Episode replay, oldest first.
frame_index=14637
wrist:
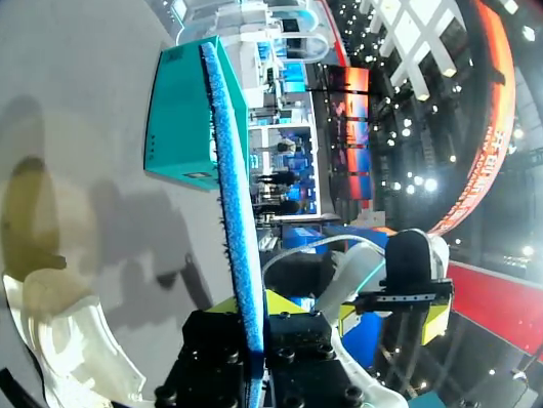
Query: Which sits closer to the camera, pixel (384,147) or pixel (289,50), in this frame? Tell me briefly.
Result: Pretty sure it's pixel (289,50).
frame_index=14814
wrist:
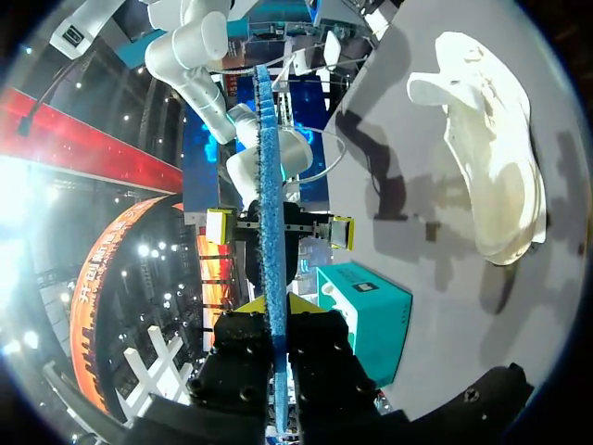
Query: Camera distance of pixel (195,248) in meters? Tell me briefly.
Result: 5.66 m.
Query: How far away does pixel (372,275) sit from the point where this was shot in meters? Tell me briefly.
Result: 0.52 m or so.
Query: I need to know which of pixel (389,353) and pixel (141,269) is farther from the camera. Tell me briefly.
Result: That would be pixel (141,269).
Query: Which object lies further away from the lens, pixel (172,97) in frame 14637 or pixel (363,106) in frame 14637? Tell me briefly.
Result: Pixel (363,106) in frame 14637 is the more distant one.
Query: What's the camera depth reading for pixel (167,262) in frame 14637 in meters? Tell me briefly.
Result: Somewhere near 0.42 m.
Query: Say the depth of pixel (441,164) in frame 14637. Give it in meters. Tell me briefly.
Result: About 3.81 m from the camera.
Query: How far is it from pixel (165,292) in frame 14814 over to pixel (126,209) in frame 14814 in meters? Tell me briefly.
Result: About 2.63 m apart.
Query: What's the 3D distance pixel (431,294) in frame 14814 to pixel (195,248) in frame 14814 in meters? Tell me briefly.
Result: Roughly 6.34 m.
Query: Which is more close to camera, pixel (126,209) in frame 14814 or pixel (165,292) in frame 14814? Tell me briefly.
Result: Pixel (126,209) in frame 14814 is the nearer one.
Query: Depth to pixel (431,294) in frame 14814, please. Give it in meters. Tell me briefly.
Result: The depth is 0.29 m.
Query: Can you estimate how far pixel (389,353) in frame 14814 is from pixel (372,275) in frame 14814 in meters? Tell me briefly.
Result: It's about 0.24 m.
